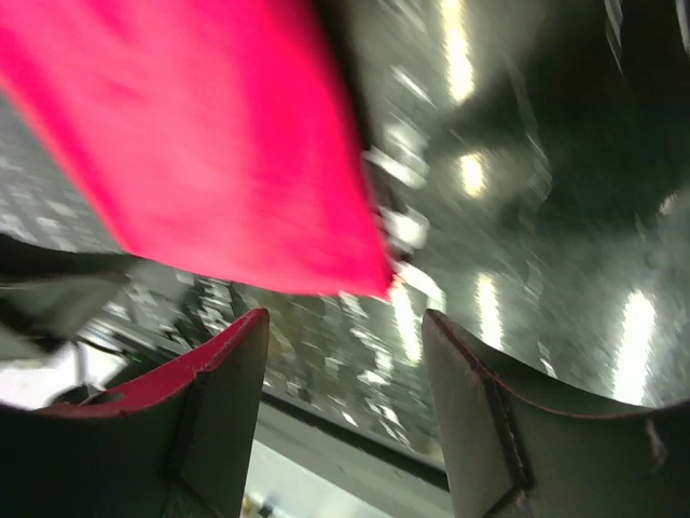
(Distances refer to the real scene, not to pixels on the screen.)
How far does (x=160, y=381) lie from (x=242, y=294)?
0.721 feet

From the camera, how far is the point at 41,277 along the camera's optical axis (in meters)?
0.301

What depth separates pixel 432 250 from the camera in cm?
17.2

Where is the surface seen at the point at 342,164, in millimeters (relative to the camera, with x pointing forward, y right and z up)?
(156, -3, 37)

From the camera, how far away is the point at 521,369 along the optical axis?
90mm

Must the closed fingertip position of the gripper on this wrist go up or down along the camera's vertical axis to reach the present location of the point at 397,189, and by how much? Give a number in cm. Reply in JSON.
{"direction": "up", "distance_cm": 4.8}

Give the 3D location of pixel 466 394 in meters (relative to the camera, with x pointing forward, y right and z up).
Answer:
(0.094, 0.026, -0.029)

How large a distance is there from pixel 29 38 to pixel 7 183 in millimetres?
318

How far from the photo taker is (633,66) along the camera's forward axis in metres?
0.099

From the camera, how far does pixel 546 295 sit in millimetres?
155

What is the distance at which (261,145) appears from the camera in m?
0.163

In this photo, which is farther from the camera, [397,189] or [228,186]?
[228,186]

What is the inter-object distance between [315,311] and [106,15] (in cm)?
17.4

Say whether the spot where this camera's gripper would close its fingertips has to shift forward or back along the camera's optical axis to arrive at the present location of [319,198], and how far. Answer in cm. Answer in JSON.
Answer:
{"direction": "forward", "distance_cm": 2.1}

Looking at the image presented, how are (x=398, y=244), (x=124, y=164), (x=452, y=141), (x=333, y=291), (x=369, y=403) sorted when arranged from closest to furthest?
(x=452, y=141), (x=398, y=244), (x=333, y=291), (x=124, y=164), (x=369, y=403)

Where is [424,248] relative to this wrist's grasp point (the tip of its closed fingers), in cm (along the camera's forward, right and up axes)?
(2.5, 3.3, 2.5)

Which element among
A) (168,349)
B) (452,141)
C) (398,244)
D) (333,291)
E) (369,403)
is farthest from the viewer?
(168,349)

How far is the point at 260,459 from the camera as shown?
2.017 ft

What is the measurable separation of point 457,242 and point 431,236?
0.035 feet

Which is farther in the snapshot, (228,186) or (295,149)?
(228,186)

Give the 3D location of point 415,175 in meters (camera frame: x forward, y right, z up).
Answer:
(0.154, 0.024, 0.032)

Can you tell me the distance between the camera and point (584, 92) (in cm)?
10.8

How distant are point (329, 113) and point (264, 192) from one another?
0.051 m

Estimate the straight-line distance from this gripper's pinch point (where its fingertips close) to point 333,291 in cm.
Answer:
5.7

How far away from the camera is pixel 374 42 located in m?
0.130

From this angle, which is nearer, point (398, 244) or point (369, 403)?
point (398, 244)

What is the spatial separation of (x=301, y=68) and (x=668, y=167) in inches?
4.31
